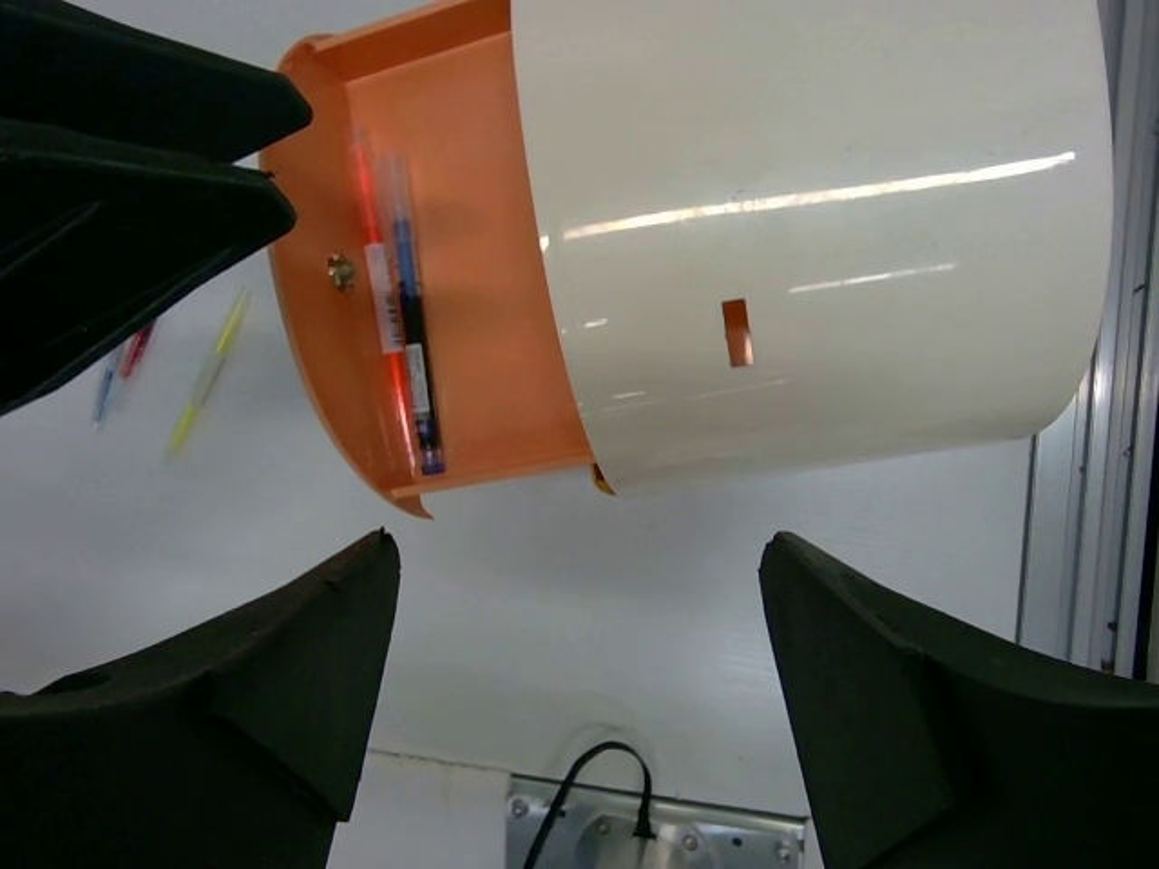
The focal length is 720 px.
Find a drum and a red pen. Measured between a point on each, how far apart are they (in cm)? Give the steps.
Drum: pixel (815, 236), depth ≈ 20.9 cm
Red pen: pixel (368, 227), depth ≈ 31.3 cm
Difference in the image plane ≈ 16.8 cm
Depth difference = 31.3 - 20.9 = 10.4 cm
Straight-line distance = √(difference in the image plane² + depth difference²) = √(16.8² + 10.4²) = 19.8 cm
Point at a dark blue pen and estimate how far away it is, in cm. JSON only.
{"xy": [413, 355], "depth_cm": 31.0}
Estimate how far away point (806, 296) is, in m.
0.216
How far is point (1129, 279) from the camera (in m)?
0.412
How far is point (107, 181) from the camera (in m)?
0.142
